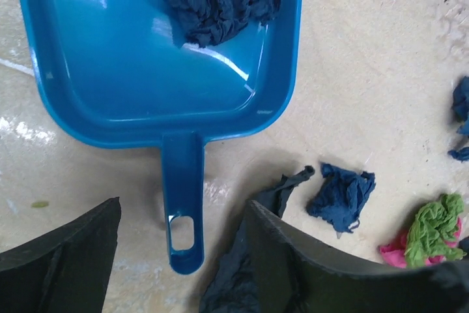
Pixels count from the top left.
Question: If the blue dustpan were pushed sideways toward the image's middle, would it go right or left? Format: JSON
Answer: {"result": "right"}

Question: For someone standing in front of the camera and facing it, is the blue dustpan to their left or right? Format: JSON
Answer: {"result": "right"}

